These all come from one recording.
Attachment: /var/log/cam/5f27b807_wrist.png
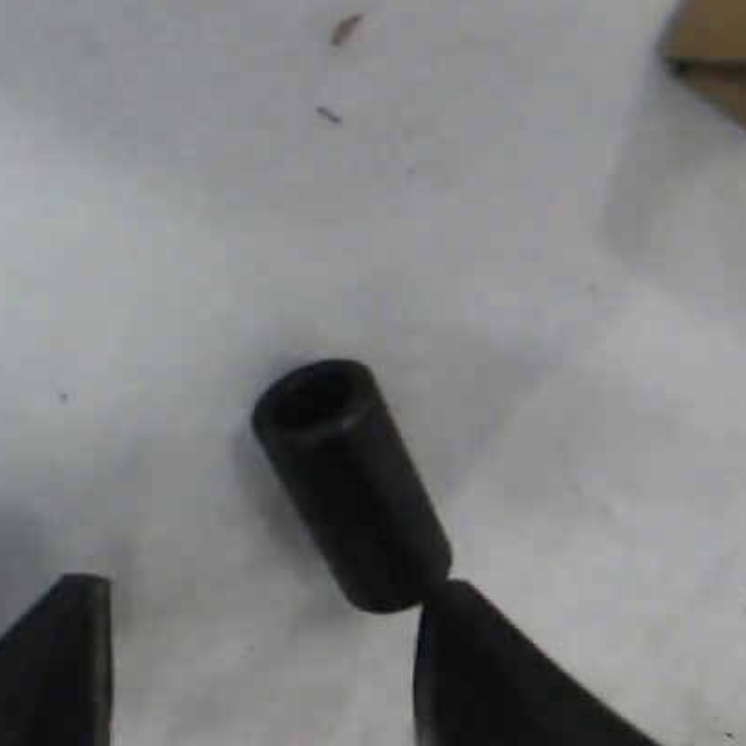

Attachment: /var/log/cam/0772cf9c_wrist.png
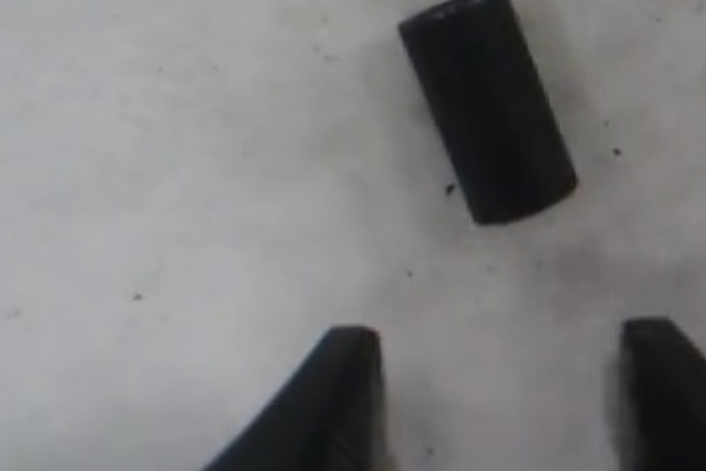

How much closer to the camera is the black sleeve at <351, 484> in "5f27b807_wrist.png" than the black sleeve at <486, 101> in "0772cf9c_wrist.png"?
2.9 centimetres
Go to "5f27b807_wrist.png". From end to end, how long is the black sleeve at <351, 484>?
~3.8 centimetres
